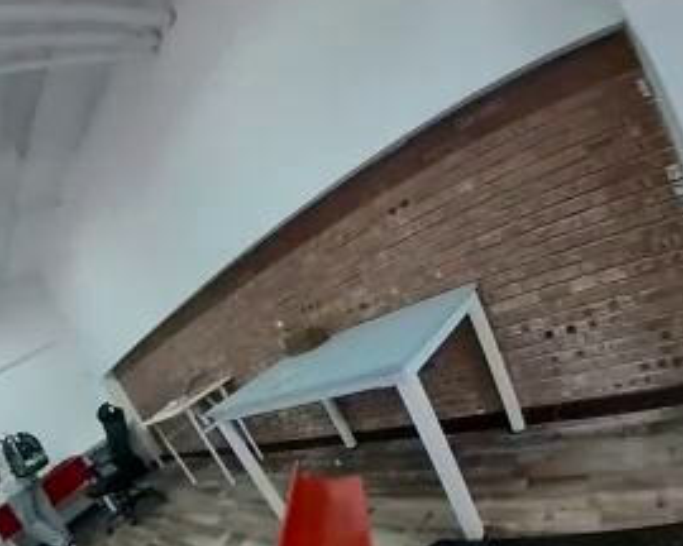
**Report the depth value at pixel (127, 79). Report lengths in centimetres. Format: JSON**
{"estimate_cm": 237.9}

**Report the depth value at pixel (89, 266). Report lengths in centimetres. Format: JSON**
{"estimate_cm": 348.9}

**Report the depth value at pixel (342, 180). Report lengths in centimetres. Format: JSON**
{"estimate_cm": 181.3}

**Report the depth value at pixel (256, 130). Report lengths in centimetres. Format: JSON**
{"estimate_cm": 194.7}

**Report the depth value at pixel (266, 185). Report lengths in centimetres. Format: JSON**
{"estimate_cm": 201.6}

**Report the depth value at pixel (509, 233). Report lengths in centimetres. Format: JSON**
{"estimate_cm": 156.0}

